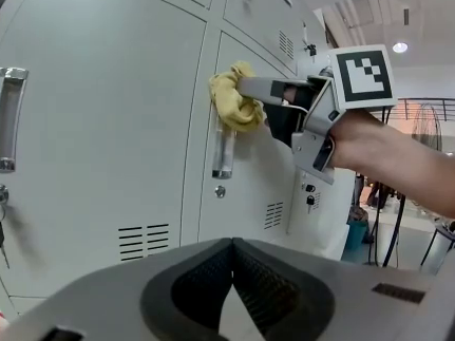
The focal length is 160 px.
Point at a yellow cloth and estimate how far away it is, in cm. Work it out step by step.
Position in the image: (240, 112)
Endpoints: (229, 72), (242, 131)
Size in pixels = √((242 - 229)² + (131 - 72)²) = 60 px
Actual size ≈ 8.7 cm
Distance from the camera = focal length × actual size / size in pixels = 160 × 8.7 / 60 = 23.2 cm
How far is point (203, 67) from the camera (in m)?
0.22
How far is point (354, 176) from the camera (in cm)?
96.3
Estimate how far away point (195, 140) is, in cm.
22.6
